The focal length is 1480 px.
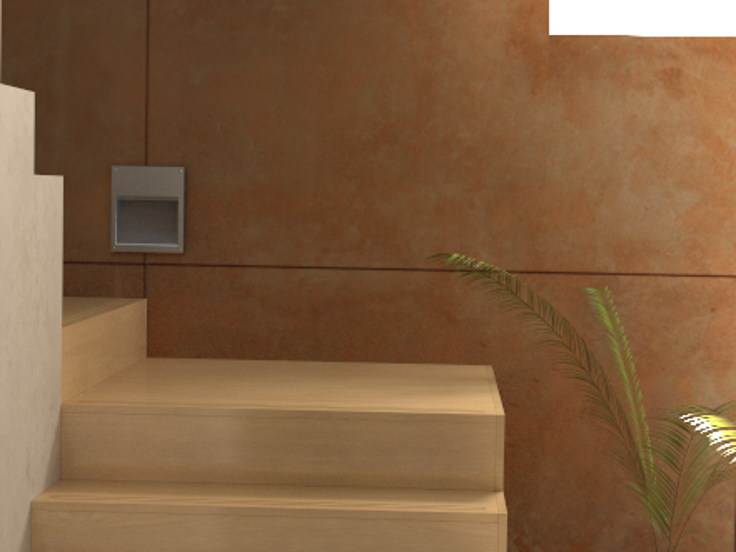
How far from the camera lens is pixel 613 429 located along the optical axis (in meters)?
4.46

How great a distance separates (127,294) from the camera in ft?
14.8

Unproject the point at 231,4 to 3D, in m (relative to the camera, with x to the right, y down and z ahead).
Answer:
(-0.41, -0.82, 4.45)

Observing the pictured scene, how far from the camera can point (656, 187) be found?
174 inches

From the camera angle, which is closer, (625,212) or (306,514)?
(306,514)

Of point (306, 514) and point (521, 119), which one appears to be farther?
point (521, 119)

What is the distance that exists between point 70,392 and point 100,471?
8.6 inches

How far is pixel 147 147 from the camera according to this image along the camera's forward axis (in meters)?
4.49

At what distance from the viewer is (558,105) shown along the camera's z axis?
14.5 ft

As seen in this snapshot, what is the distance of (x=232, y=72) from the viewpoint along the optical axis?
4.46 meters

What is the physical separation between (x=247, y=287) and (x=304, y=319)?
20 centimetres

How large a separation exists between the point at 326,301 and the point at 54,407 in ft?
3.97

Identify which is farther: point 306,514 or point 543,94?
point 543,94

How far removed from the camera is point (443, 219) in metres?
4.45

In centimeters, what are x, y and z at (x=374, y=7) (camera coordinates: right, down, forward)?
(2, -81, 443)

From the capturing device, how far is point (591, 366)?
4.09 meters

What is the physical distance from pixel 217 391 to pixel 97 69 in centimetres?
122

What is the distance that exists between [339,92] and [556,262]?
830 millimetres

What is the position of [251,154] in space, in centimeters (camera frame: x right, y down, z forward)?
(-35, -37, 447)

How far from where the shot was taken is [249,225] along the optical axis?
4483mm

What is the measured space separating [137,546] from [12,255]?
0.70 meters
